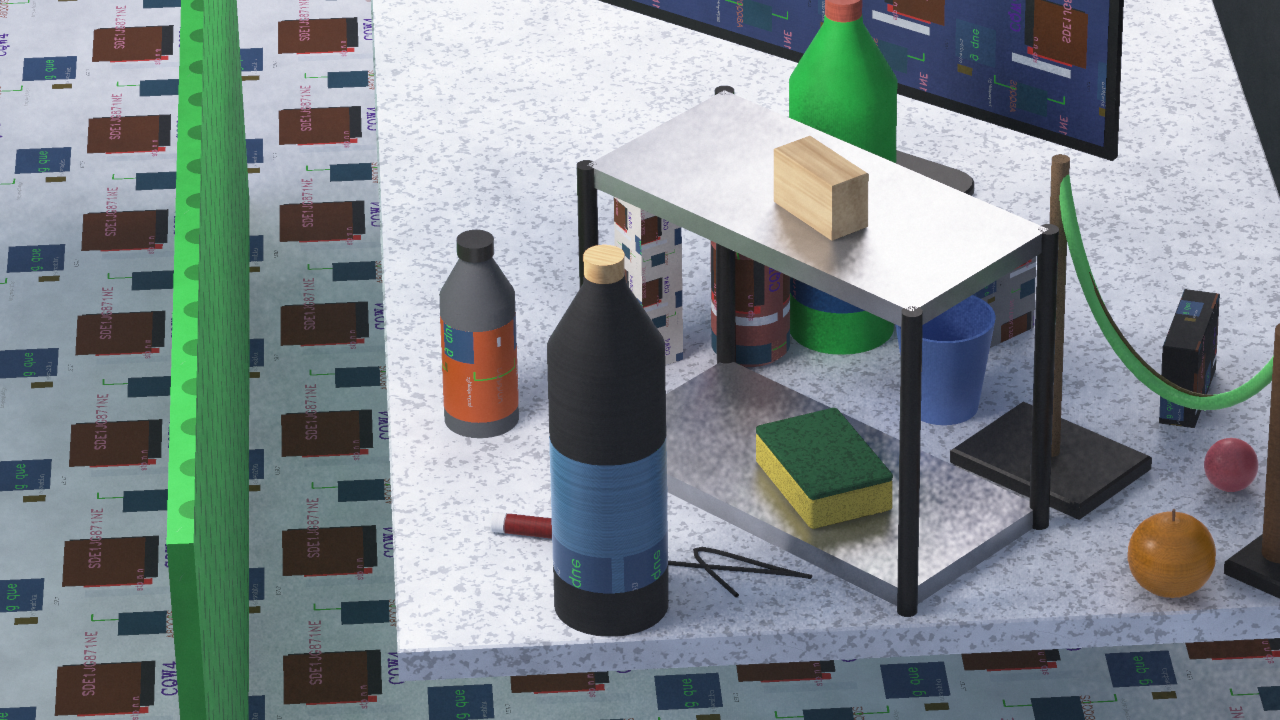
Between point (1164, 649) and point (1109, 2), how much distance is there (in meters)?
0.943

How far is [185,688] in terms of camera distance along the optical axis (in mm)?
3836

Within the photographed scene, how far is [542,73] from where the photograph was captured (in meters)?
4.612

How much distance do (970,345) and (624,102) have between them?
0.623 m

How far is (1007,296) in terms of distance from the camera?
13.729ft

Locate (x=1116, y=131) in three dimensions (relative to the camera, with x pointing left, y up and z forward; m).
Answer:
(-0.395, 0.189, 4.202)

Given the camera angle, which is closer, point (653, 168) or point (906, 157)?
point (653, 168)

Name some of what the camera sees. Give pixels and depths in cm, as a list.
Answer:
- cup (954, 361): 405.7 cm
- ball (1231, 464): 398.3 cm

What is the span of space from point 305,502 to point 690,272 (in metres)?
0.923

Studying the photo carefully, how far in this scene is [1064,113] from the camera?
421.9 cm

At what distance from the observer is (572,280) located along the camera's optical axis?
430.1 cm

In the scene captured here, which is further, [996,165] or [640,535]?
[996,165]

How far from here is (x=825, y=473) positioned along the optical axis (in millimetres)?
3949

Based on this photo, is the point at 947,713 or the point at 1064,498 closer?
the point at 1064,498

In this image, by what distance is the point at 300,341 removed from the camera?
538.5 centimetres

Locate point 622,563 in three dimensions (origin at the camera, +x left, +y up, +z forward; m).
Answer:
(0.013, -0.153, 3.820)

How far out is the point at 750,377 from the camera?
13.559 ft

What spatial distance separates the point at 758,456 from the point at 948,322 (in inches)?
8.53
